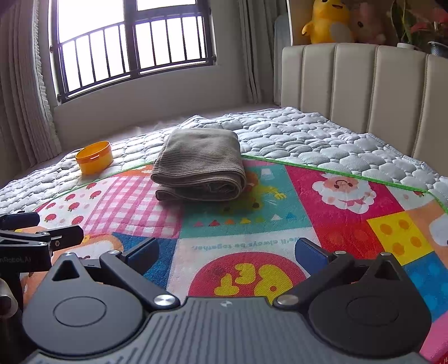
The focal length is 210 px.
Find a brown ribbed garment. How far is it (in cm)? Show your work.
Pixel: (198, 165)
Endpoints: (154, 163), (242, 164)
Span in pixels = √((242 − 154)² + (164 − 163)²) = 88 px
Physical span ≈ 15.4 cm
Distance = focal length × physical span / span in pixels = 210 × 15.4 / 88 = 36.8 cm
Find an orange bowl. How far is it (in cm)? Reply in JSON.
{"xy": [94, 158], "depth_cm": 49.7}
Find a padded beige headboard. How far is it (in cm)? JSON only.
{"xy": [389, 92], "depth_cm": 43.9}
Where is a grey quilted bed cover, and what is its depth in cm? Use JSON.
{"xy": [285, 134], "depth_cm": 59.9}
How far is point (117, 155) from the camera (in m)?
0.616
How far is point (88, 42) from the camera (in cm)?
106.3
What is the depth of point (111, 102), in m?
1.341
